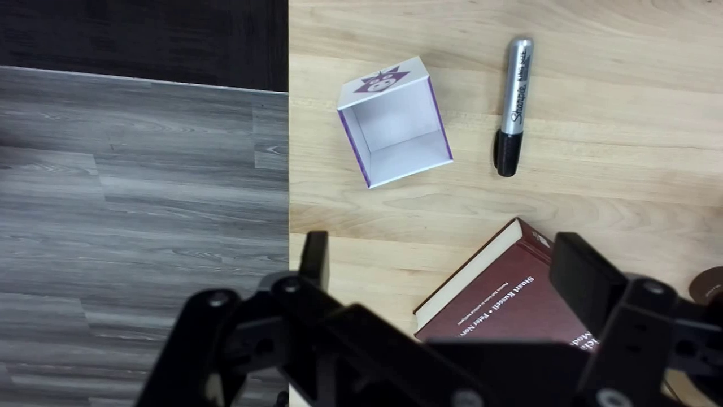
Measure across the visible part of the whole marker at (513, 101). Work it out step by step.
Actual size ≈ 13.9 cm
Endpoints: (502, 176), (523, 37)
Size in pixels = √((523 − 502)² + (176 − 37)²) = 141 px
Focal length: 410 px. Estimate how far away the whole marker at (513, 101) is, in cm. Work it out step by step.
Distance from the camera = focal length × actual size ÷ size in pixels = 410 × 13.9 ÷ 141 = 40.4 cm
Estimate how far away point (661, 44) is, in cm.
39.3
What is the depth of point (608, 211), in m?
0.487
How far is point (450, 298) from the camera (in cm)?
52.5
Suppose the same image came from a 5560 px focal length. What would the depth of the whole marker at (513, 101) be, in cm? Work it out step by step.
Distance from the camera = focal length × actual size ÷ size in pixels = 5560 × 13.9 ÷ 141 = 548.1 cm
